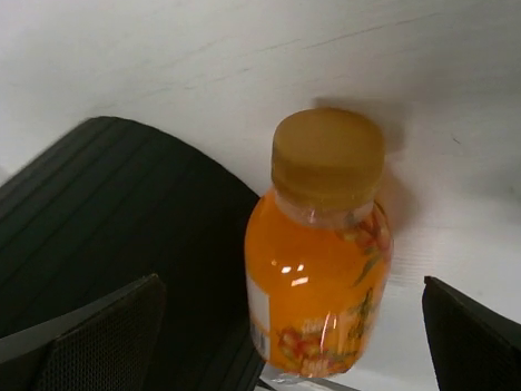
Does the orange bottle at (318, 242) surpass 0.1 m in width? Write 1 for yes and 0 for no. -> 0
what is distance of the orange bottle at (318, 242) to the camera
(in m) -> 0.160
